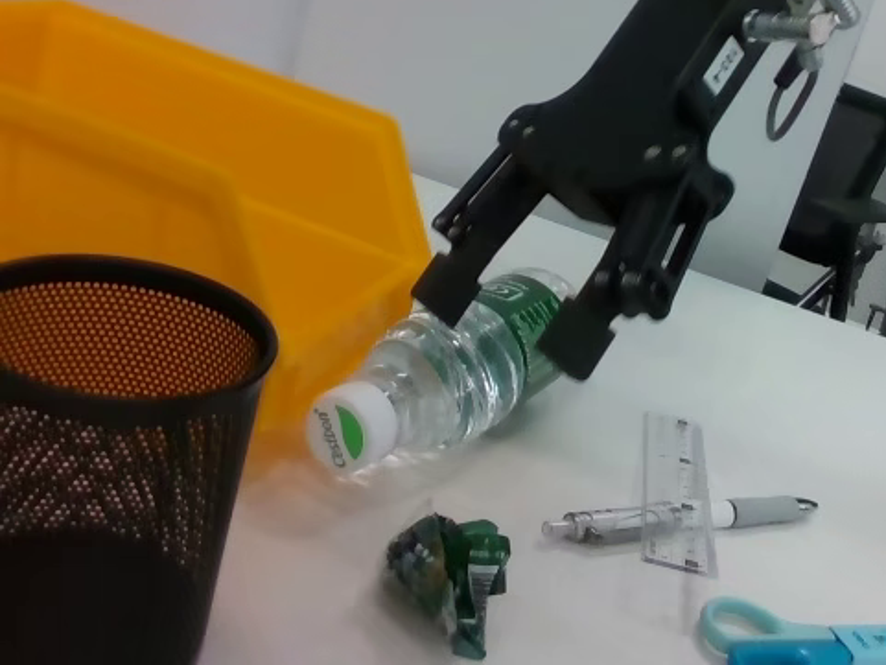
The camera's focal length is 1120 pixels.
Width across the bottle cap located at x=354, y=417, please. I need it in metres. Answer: Approx. 0.033m.
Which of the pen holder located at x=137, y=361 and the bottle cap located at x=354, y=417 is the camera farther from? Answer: The bottle cap.
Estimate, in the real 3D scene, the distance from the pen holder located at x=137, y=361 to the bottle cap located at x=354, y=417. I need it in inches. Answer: Approx. 3.7in.
